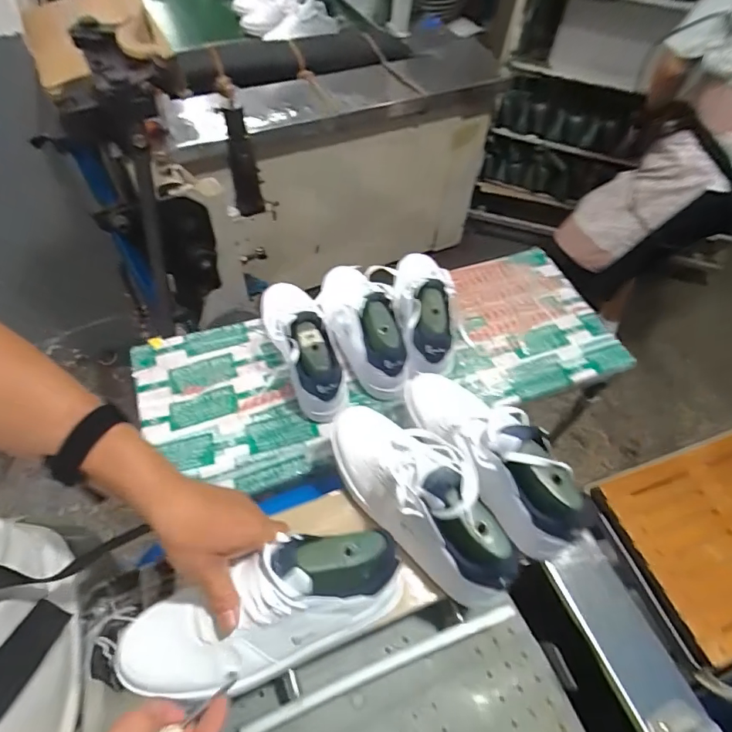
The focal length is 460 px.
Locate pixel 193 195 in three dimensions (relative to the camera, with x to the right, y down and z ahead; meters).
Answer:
(-0.356, -0.351, 0.950)

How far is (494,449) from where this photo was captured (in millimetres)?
522

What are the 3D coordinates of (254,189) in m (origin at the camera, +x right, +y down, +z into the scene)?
(-0.246, -0.388, 1.015)

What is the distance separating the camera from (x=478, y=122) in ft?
4.852

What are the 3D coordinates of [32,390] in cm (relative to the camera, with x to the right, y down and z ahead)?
(-26.0, 1.9, 35.9)

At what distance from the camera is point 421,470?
509 millimetres

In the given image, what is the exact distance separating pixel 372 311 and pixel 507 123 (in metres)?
1.270

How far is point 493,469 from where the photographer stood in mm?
520

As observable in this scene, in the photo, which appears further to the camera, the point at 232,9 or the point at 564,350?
the point at 232,9

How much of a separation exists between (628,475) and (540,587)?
352mm

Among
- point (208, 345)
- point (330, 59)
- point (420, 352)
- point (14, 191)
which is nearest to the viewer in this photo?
point (420, 352)

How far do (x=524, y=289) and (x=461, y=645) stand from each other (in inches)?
24.85

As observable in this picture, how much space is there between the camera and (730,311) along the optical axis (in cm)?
155.8

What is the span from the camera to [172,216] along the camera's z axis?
0.938m

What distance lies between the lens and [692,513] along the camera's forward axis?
75.6 centimetres

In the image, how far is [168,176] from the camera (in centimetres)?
91.9

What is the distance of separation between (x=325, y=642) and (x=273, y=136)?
119.7 cm

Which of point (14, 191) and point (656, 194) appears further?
point (14, 191)

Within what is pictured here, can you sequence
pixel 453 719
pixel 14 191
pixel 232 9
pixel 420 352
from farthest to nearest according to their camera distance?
pixel 232 9, pixel 14 191, pixel 420 352, pixel 453 719

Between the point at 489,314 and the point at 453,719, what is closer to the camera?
the point at 453,719

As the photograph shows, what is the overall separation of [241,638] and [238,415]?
362 mm

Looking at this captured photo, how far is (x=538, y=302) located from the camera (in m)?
0.894

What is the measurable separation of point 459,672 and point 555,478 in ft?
0.887
